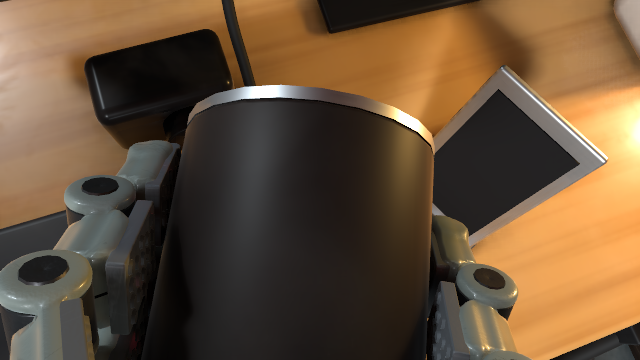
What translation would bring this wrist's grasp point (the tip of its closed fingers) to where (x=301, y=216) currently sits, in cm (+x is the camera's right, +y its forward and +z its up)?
(0.2, -4.4, 0.9)

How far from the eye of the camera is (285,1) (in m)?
0.363

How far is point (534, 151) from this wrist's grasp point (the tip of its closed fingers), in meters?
0.154

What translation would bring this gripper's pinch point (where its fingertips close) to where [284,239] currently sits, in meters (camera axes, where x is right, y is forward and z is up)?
(-0.001, -0.045, 0.004)

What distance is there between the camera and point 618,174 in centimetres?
34.9

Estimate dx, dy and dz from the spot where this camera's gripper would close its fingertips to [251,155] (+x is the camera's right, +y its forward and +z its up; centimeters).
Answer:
(-0.9, -3.8, 2.2)

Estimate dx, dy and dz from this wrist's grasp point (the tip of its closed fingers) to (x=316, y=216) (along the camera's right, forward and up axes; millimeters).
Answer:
(5, -44, 9)

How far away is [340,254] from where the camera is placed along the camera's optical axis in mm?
100

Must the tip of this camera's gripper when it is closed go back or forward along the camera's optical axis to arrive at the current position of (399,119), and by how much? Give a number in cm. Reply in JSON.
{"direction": "back", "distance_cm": 3.0}

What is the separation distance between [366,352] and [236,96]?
0.063m

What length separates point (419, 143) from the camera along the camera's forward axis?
12.0 centimetres

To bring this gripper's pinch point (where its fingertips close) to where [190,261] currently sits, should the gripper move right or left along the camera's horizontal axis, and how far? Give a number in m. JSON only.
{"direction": "left", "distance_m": 0.022}

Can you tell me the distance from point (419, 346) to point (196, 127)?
0.074 meters

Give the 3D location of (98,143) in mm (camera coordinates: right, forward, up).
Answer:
(-145, 322, 24)

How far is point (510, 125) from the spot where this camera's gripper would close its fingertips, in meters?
0.149

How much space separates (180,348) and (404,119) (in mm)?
71

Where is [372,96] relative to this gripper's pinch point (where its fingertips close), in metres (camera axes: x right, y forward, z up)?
(0.043, 0.204, 0.076)

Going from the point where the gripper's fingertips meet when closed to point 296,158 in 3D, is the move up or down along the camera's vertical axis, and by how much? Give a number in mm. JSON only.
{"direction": "up", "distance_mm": 21}

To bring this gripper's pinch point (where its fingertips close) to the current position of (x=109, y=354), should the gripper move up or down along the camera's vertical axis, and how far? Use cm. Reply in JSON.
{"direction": "down", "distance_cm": 2.0}

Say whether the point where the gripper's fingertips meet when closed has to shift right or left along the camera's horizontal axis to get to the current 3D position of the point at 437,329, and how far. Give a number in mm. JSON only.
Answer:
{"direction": "right", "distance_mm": 33}
